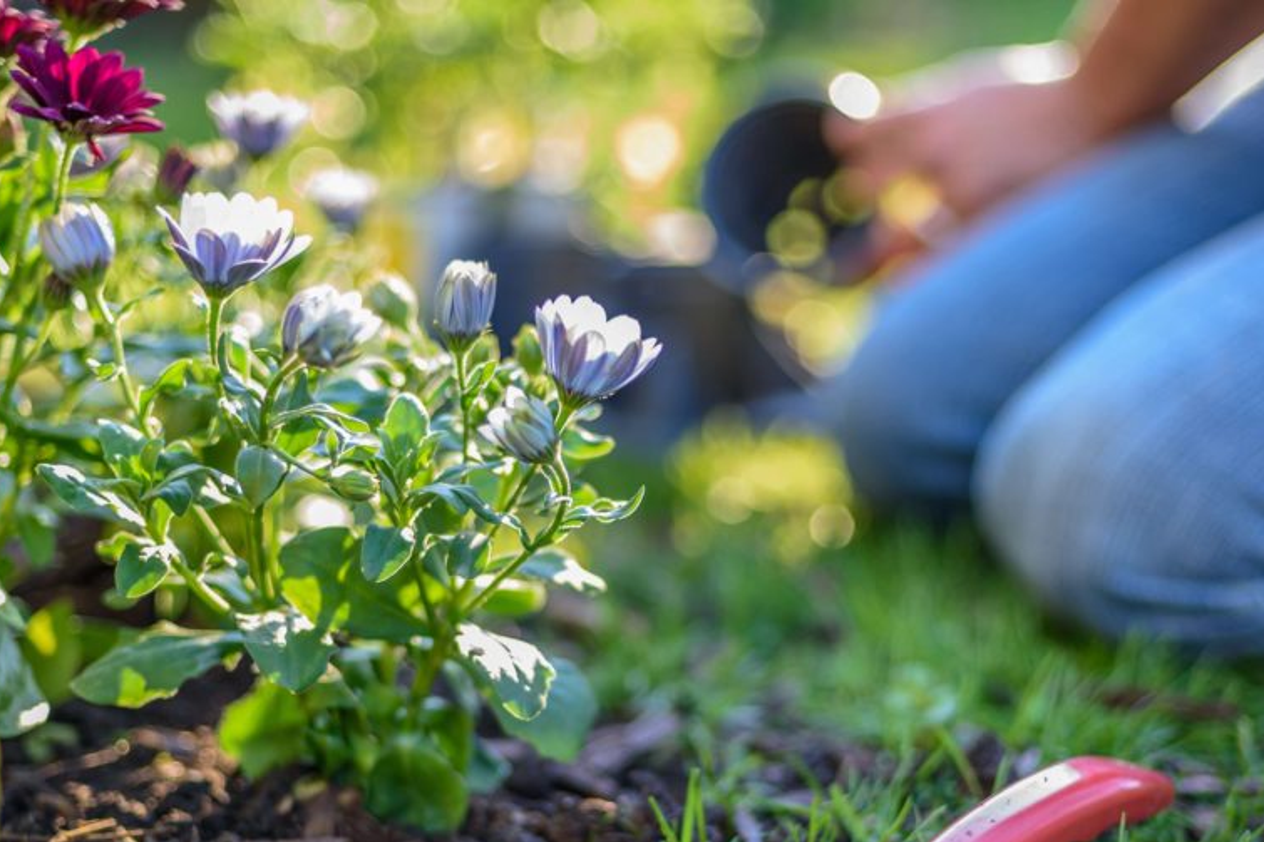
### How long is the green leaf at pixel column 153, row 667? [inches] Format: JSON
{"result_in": 2.4}

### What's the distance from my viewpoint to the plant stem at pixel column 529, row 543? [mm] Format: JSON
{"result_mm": 784}

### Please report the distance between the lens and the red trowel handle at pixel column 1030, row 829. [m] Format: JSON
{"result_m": 0.811}

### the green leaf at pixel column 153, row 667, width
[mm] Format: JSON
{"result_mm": 24}

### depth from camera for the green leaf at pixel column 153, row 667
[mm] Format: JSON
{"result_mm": 815}

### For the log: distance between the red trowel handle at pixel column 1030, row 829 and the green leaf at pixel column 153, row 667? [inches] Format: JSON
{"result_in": 12.4}

